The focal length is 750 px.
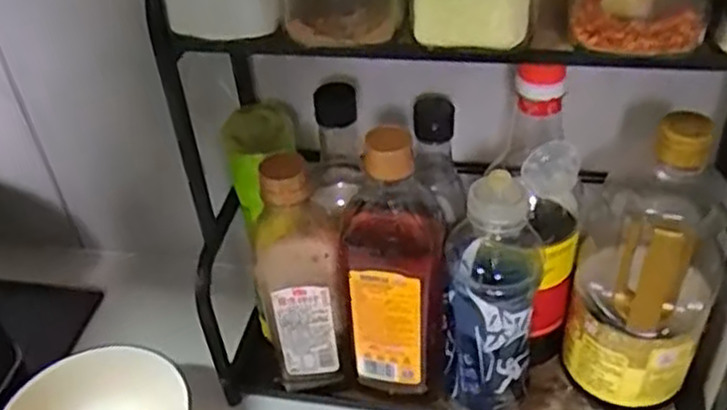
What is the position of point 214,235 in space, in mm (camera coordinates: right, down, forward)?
(-123, 25, 614)

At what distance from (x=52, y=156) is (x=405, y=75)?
551 millimetres

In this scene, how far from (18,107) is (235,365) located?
0.431m

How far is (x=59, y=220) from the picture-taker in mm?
809

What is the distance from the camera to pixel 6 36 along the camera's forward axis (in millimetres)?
738

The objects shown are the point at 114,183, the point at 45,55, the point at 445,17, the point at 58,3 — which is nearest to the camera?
the point at 445,17

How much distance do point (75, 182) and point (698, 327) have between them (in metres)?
0.800

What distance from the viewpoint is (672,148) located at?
0.489 m

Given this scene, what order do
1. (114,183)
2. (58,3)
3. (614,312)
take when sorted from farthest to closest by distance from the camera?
(114,183), (58,3), (614,312)

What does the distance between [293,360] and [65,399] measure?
0.627ft

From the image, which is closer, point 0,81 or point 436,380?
point 436,380

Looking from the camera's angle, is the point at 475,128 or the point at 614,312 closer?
the point at 614,312

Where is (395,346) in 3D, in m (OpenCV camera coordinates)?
(0.025, 0.112, 0.590)

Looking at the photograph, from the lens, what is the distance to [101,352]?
621 millimetres

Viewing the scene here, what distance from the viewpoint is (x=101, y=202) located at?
1.061 meters

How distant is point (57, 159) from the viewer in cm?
96.9

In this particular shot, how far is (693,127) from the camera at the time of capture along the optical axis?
481 millimetres

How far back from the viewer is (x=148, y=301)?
0.795 metres

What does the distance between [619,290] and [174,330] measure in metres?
0.462

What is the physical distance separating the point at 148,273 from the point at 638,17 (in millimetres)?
566

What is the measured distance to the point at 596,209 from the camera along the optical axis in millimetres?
577

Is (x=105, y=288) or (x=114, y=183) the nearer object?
(x=105, y=288)

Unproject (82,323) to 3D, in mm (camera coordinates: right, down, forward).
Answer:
(-288, 121, 762)
